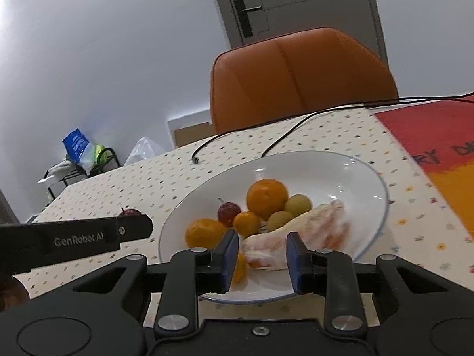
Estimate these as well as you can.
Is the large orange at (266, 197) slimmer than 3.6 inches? yes
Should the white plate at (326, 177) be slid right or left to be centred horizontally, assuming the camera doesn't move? left
